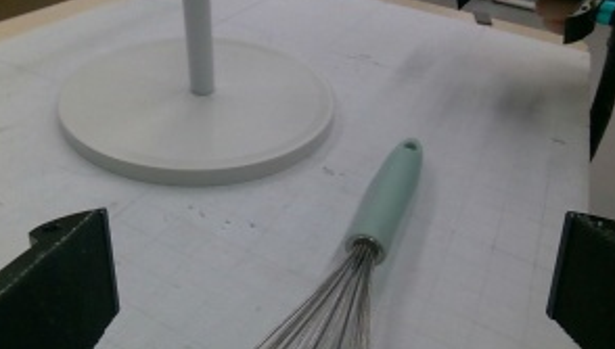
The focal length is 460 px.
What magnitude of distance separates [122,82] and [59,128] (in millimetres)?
62

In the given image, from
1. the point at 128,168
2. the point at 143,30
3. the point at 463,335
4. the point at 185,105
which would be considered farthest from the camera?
the point at 143,30

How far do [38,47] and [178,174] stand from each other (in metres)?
0.25

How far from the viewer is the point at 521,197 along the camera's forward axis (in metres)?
0.31

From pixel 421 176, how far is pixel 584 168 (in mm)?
134

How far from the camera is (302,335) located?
0.21m

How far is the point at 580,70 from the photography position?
1.664 feet

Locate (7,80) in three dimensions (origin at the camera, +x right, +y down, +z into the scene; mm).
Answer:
(-244, -76, 360)

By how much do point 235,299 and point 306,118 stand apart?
165 mm

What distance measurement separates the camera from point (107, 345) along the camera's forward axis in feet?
0.62

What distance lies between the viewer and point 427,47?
0.51 metres

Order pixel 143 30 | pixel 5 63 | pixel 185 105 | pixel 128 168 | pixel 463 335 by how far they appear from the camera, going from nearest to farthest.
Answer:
pixel 463 335
pixel 128 168
pixel 185 105
pixel 5 63
pixel 143 30

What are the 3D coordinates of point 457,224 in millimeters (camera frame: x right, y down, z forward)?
(91, 31, 281)

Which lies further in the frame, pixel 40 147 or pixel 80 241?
pixel 40 147

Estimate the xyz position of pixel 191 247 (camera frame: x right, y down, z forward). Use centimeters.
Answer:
(-6.3, 4.0, 24.0)

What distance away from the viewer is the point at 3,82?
358mm

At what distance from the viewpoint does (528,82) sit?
0.47 meters

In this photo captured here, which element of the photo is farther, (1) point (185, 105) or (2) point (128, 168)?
(1) point (185, 105)

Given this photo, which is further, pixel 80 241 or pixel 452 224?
pixel 452 224

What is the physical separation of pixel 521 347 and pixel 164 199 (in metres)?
0.21

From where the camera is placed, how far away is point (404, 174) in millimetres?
278

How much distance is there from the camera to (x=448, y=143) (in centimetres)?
35.5

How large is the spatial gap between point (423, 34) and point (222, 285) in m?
0.42
